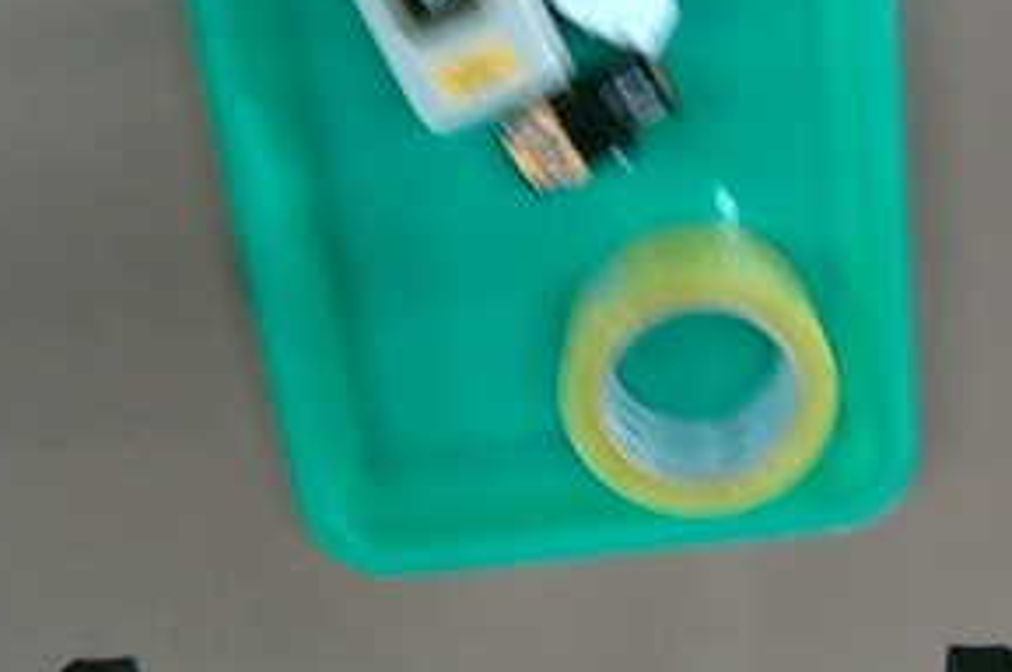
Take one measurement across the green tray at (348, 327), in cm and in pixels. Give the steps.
True size ~ 26.7 cm
Edges: (225, 195), (900, 117)
Size in the image = sqrt((900 - 225)**2 + (195 - 117)**2) = 679 px
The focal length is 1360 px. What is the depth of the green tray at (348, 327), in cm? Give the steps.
Distance = focal length * true size / size in the image = 1360 * 26.7 / 679 = 53.5 cm
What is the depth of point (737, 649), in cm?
64.2
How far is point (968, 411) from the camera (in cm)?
60.1
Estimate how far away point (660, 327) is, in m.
0.583
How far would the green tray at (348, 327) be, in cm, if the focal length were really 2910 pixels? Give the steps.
Distance = focal length * true size / size in the image = 2910 * 26.7 / 679 = 114.4 cm
